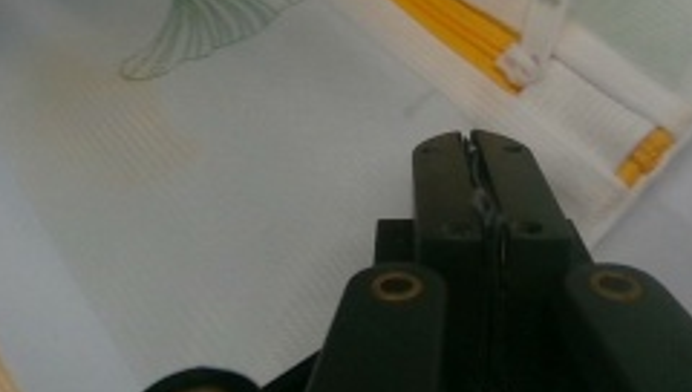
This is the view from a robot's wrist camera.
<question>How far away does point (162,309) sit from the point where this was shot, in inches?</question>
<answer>5.4 in</answer>
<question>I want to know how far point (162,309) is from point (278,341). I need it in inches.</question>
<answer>1.1 in</answer>
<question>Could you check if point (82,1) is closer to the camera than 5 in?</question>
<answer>no</answer>
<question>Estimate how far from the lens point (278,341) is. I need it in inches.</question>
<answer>5.0 in</answer>
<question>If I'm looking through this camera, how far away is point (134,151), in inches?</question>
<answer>5.9 in</answer>
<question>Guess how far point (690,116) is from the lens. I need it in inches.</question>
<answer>4.4 in</answer>
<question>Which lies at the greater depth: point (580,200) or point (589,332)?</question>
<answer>point (580,200)</answer>
